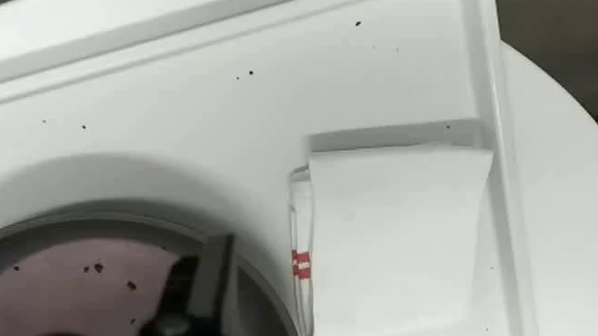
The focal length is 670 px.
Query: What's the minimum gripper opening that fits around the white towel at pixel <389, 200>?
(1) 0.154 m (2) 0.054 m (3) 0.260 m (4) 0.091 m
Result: (1)
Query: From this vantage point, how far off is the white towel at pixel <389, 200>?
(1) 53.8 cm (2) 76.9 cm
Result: (1)
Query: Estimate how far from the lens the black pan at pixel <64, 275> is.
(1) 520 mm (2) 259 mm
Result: (1)
